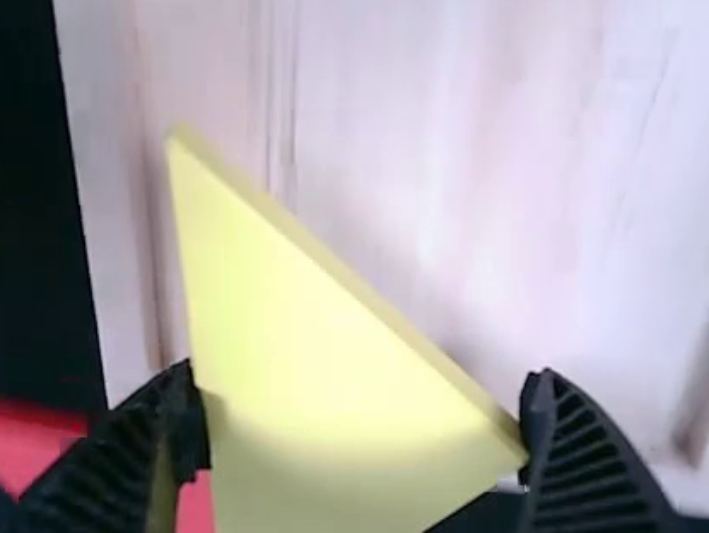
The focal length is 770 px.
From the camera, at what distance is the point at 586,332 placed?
0.14m

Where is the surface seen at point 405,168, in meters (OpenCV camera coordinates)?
(0.009, -0.016, 0.131)

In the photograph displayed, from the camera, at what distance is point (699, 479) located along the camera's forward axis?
6.32 inches

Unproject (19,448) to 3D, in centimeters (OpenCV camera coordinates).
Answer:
(-7.6, 4.1, 17.0)

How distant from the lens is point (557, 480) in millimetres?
100

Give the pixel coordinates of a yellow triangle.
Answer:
(306, 456)

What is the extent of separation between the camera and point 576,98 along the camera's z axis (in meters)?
0.12

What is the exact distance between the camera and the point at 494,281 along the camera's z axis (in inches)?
5.57

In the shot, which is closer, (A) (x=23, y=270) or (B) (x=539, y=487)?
(B) (x=539, y=487)

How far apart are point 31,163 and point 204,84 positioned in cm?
3.8

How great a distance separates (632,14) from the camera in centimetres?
11.9

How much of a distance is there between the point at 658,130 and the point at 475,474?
61 millimetres

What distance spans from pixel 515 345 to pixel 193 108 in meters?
0.07

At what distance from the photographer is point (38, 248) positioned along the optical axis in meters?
0.15

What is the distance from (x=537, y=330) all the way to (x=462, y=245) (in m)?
0.02

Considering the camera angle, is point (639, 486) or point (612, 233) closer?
point (639, 486)

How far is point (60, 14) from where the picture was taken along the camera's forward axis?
4.66 inches

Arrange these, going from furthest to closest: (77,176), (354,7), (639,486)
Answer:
(77,176), (354,7), (639,486)
